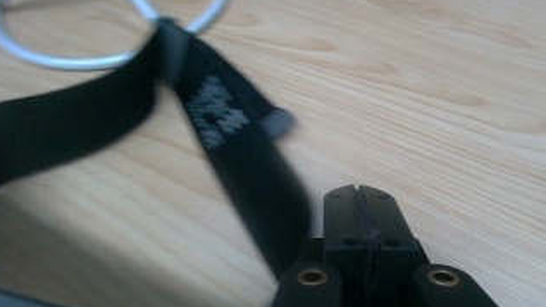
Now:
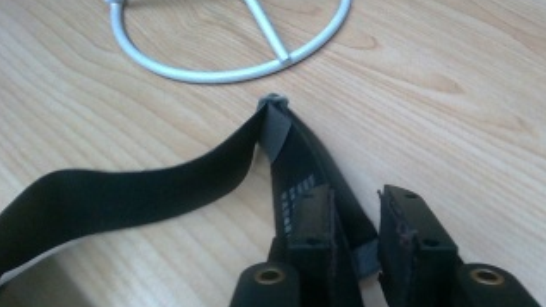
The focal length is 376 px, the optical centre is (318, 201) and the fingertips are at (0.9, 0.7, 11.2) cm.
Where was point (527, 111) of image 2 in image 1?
[392, 57]
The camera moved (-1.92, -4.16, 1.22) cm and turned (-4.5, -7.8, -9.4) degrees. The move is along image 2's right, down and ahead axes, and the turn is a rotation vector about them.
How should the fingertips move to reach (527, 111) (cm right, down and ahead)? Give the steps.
In image 1: (392, 57)
Lens distortion: small
Corrected for the turn = (392, 57) rotated by (4.5, 7.8, 9.4) degrees = (478, 35)
Parallax in y = 35 - 111 = -76 px
Pixels from centre = 35 - 201 = -166 px
Depth = (focal length · move down - pixels from centre · move ahead) / parallax = (376 · (-4.16) - (-166) · 1.22) / (-76) = (-1564.16 - (-202.52)) / (-76) = -1361.64 / (-76) = 17.9 cm
Right of the camera ≈ 10.1 cm
Down from the camera ≈ -4.3 cm
Offset = (right, down, depth) - fingertips = (10.1, -4.3, 17.9) - (0.9, 0.7, 11.2) = (9.2, -5.0, 6.7) cm
Between the fingers? no
